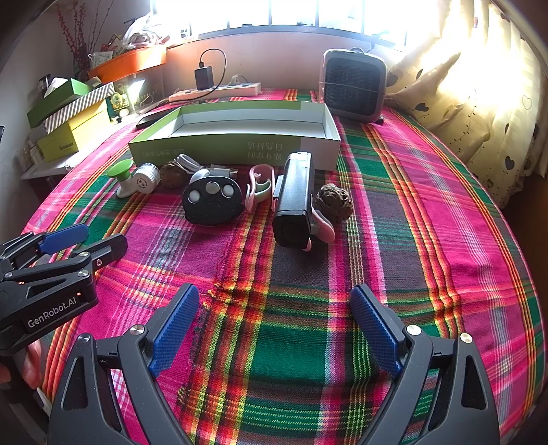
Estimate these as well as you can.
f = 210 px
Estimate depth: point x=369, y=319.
8.6 cm

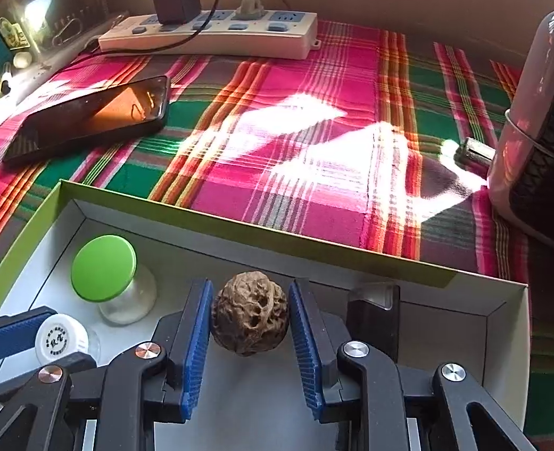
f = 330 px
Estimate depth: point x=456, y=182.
18.7 cm

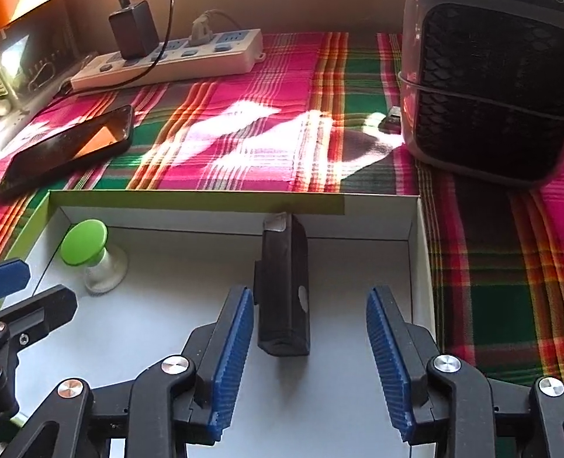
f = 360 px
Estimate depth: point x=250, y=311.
11.4 cm

